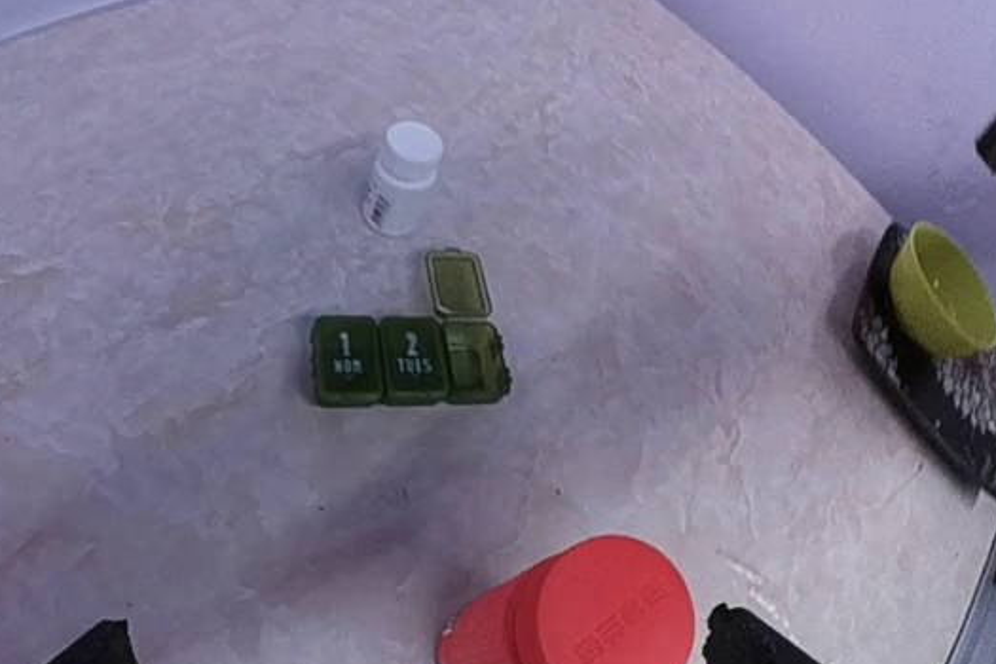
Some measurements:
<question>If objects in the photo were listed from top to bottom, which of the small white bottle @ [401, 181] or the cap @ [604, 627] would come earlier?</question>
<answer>the small white bottle</answer>
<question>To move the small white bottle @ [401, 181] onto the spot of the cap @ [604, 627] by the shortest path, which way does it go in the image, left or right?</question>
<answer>right</answer>
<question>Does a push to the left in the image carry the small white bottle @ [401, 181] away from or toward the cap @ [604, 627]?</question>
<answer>away from</answer>
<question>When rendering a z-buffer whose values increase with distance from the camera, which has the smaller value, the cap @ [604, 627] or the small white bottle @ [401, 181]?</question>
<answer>the cap</answer>
